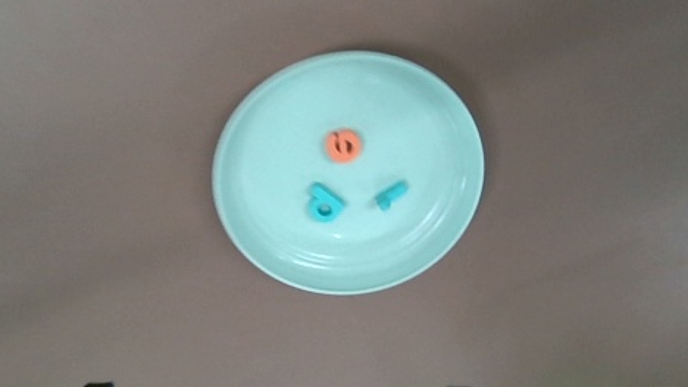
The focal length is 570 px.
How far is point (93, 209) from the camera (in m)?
0.446
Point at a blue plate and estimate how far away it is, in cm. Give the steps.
Location: (355, 227)
Endpoints: (213, 172), (482, 172)
Apparent size = 482 − 213 = 269 px
Actual size ≈ 19.6 cm
Depth = focal length × actual size ÷ apparent size = 570 × 19.6 ÷ 269 = 41.5 cm
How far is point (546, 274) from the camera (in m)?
0.497
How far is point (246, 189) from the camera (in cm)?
43.4
